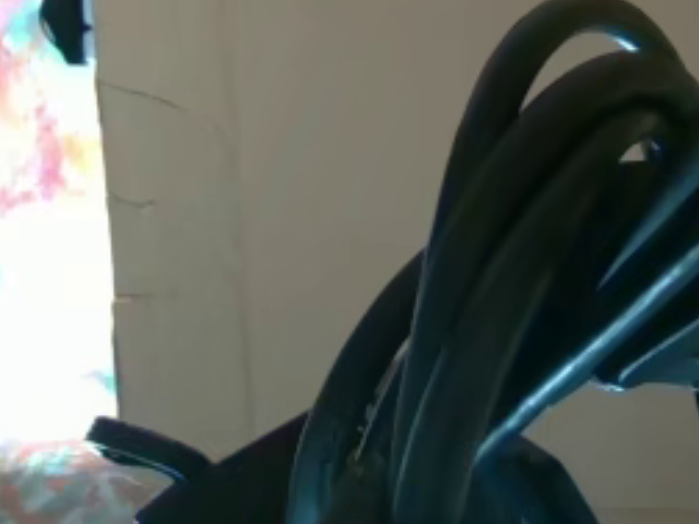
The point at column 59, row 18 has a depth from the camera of 1967 millimeters.
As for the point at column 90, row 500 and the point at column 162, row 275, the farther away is the point at column 90, row 500.
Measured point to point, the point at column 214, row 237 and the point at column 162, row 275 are 73 millimeters apart.
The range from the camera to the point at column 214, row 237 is 923 millimeters.
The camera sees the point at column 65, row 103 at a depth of 2270 millimeters.
